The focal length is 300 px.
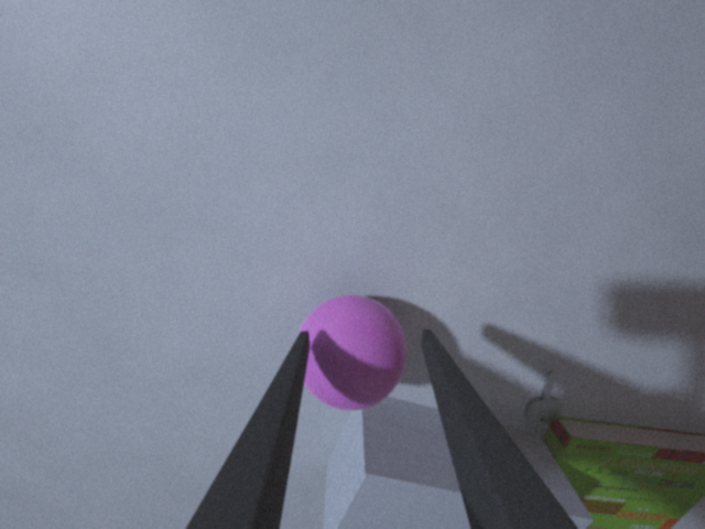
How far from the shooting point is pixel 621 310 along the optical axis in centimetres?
21.3

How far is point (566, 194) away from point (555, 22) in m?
0.09

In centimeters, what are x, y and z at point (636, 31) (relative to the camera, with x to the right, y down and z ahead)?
(14.1, -11.6, 14.8)

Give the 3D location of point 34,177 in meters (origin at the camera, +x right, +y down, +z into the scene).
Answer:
(-0.183, -0.050, 0.172)

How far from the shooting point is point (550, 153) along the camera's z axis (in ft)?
0.56

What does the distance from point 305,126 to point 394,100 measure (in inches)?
1.96

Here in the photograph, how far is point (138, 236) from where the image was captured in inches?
7.35

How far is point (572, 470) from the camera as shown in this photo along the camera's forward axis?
251mm

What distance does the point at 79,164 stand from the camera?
0.17 m

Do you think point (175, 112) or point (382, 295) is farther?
point (382, 295)

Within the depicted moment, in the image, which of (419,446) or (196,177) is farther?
(419,446)

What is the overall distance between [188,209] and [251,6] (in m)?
0.11

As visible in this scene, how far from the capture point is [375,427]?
0.21 metres

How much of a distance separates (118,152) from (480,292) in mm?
237

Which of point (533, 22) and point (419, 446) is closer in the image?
point (533, 22)

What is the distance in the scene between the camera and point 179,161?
17.0 centimetres

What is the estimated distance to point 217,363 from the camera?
22.7 cm
